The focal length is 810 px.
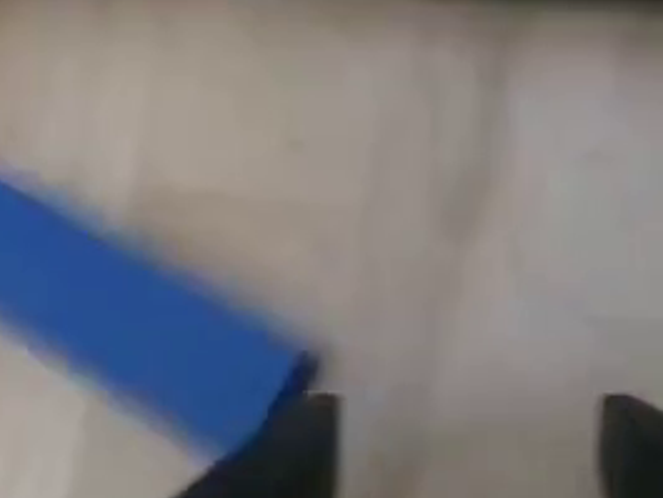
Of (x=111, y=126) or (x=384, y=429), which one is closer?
(x=384, y=429)

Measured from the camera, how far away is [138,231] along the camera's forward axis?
0.171m

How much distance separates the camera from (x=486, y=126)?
6.26 inches

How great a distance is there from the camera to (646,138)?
0.152 meters

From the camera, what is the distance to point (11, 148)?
18.2 centimetres

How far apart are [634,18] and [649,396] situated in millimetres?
73

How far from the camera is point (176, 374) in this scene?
147 millimetres

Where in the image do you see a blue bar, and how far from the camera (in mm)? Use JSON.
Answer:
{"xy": [111, 311], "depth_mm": 152}

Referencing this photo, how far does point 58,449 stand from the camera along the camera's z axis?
16.5cm

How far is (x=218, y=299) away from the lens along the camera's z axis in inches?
5.87

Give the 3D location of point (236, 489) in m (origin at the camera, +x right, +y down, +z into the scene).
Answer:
(-0.009, 0.023, 0.076)

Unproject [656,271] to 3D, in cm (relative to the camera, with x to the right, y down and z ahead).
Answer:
(6.0, 0.4, 14.6)

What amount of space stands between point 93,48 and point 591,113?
4.22 inches

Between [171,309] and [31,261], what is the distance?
30 millimetres

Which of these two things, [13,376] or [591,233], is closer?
[591,233]

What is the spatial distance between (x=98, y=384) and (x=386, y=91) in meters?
0.083

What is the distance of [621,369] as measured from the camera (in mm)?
144

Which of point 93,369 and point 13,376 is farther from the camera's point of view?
point 13,376
